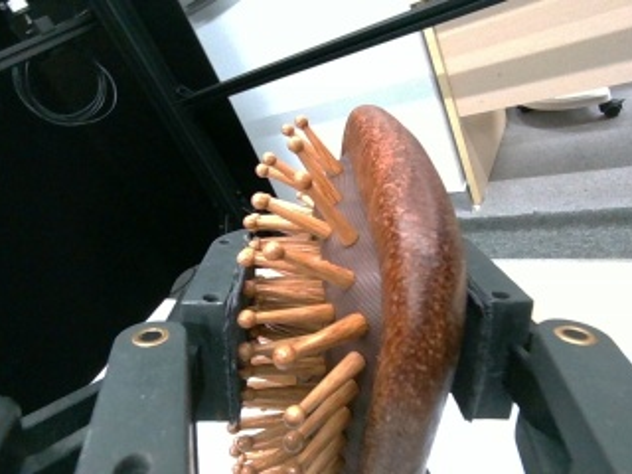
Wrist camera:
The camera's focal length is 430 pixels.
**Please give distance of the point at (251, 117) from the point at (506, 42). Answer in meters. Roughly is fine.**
About 0.89 meters

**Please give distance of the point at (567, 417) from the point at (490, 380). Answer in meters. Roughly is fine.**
About 0.02 meters

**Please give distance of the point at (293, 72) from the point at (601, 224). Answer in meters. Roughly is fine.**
About 0.92 meters

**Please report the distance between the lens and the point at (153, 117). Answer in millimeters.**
About 1366 millimeters

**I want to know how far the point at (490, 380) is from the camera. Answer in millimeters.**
About 84 millimeters

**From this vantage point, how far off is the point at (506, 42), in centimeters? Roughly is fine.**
About 112 centimeters

